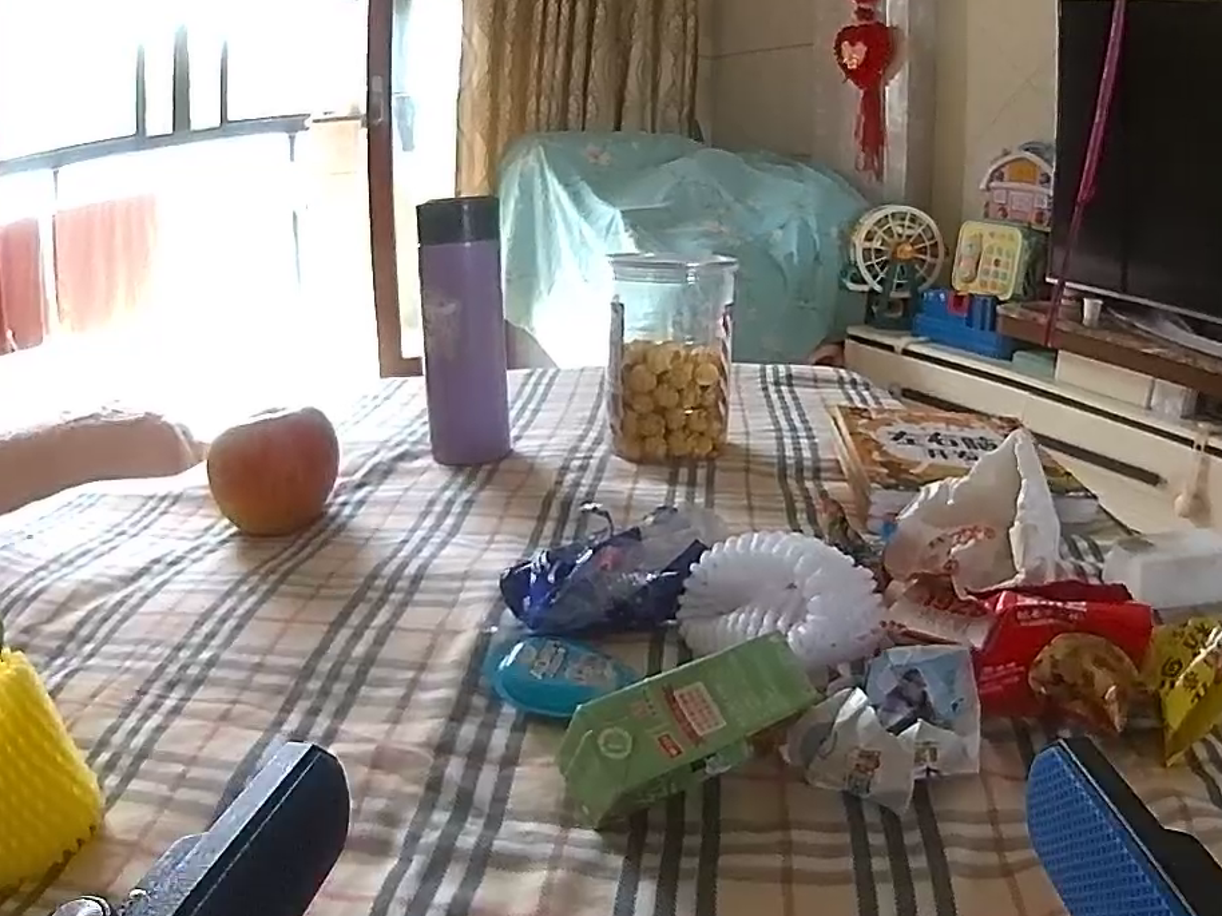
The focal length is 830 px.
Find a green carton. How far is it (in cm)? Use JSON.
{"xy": [681, 722], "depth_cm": 26.8}
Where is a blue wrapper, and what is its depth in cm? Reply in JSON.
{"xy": [587, 582], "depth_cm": 35.5}
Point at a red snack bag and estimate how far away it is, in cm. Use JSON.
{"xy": [1008, 654], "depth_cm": 30.1}
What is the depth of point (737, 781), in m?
0.298
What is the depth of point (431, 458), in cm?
61.2
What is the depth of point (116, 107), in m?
2.765
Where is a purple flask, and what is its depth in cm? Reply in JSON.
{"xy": [464, 334], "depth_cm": 56.9}
